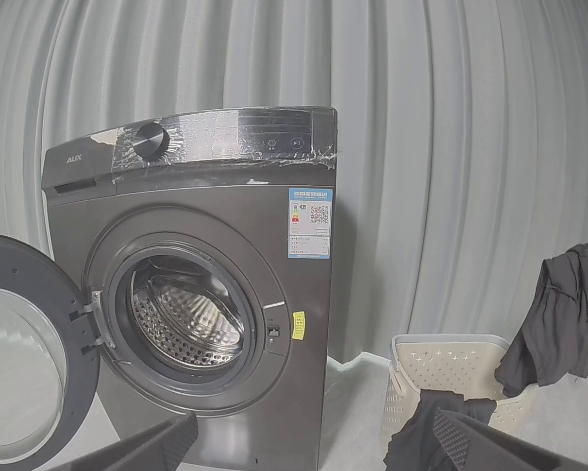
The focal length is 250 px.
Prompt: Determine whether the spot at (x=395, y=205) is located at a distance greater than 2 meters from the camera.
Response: no

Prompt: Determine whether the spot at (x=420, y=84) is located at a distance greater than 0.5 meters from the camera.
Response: yes

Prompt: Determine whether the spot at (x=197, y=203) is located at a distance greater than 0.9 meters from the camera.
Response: no

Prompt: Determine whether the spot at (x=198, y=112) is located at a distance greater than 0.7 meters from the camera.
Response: no

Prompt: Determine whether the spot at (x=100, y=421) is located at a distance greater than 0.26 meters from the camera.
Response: yes

